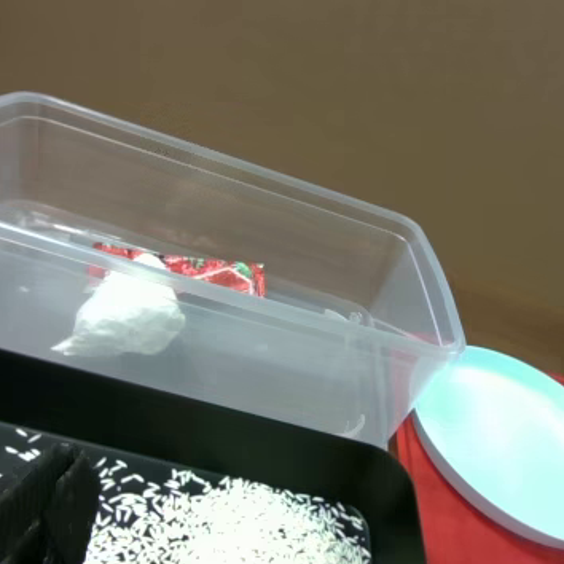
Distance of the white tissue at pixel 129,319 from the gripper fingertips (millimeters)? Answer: About 194 millimeters.
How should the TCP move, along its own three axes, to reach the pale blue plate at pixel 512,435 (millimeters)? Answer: It's 128 millimeters to the right, 203 millimeters down and 235 millimeters forward.
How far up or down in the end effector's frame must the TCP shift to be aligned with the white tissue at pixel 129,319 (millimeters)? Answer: The up/down move of the end effector in its own frame that lines it up with the white tissue at pixel 129,319 is 55 millimeters down.
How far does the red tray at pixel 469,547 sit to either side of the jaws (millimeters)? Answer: Approximately 73 millimeters to the right.
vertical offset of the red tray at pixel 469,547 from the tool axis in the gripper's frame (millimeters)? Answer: The gripper's vertical error to the red tray at pixel 469,547, expressed in its own frame, is 196 millimeters down.
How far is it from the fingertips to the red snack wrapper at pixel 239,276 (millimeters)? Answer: 337 millimeters away.
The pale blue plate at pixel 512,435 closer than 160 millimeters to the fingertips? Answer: No.
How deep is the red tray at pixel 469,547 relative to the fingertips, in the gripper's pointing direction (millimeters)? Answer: Around 133 millimeters forward.
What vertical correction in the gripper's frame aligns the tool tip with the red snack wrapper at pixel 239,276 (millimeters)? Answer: The gripper should go 103 millimeters down.
